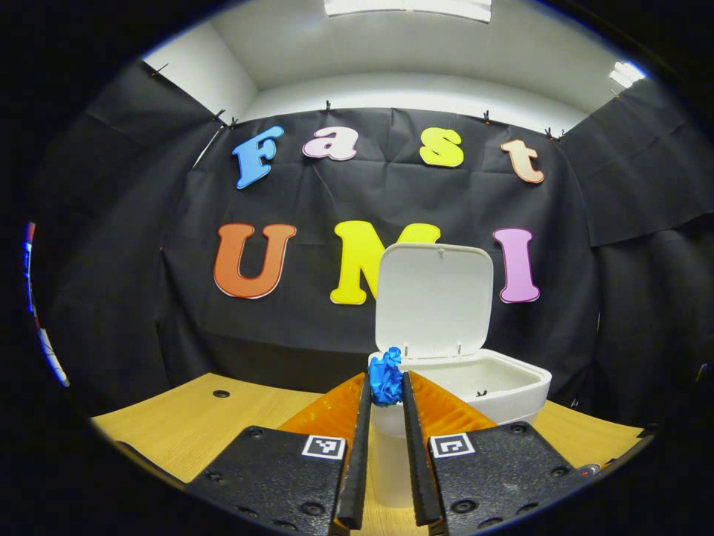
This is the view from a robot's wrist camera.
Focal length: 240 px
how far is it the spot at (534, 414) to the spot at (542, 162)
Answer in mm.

998 mm.

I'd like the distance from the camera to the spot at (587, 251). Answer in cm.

54.7 cm.

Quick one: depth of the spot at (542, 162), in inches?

25.3 in.

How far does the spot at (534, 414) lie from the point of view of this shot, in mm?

138 mm.

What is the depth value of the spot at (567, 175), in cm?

60.0 cm.

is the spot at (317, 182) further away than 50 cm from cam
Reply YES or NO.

YES.

